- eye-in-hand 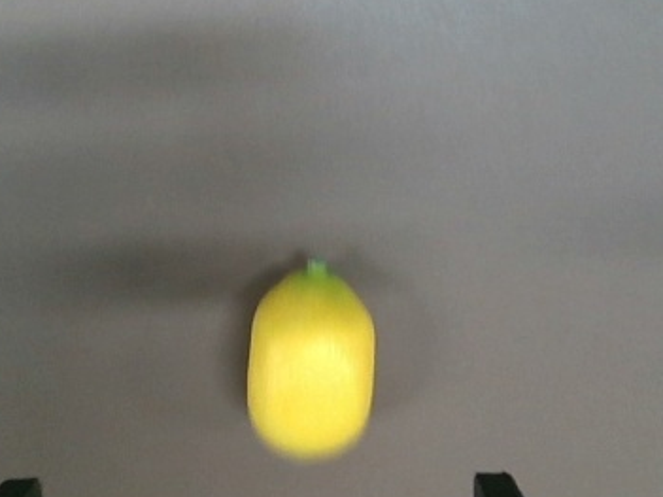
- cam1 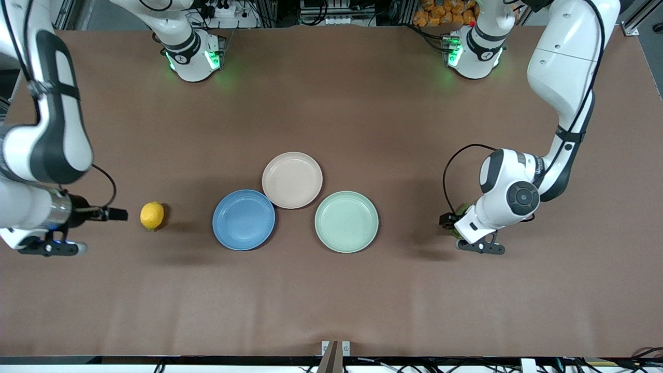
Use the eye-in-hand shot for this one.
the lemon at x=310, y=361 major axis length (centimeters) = 9.3
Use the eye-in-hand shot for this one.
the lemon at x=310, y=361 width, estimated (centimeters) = 5.7
